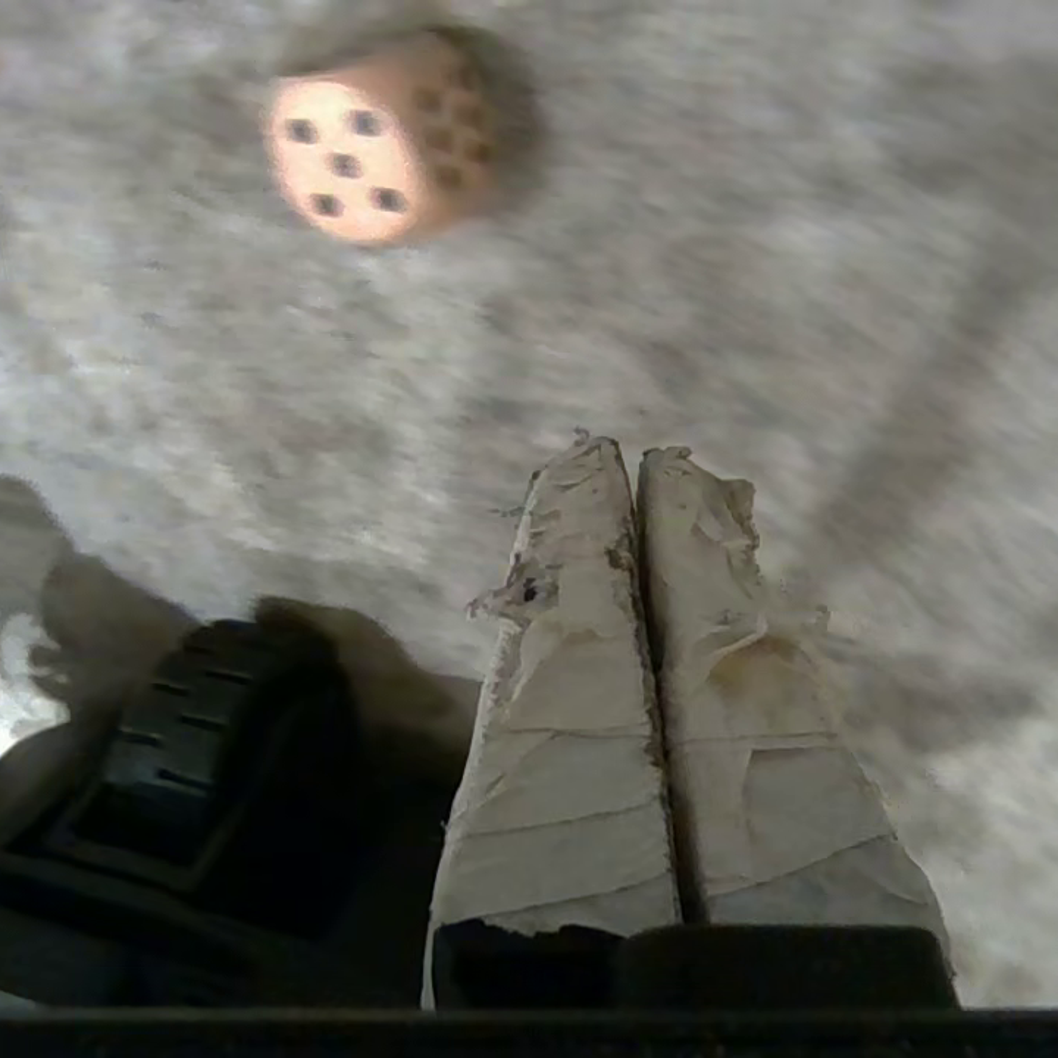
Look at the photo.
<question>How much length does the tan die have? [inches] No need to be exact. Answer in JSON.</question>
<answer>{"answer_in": 3}</answer>
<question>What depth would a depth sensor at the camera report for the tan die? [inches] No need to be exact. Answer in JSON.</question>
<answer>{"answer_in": 10}</answer>
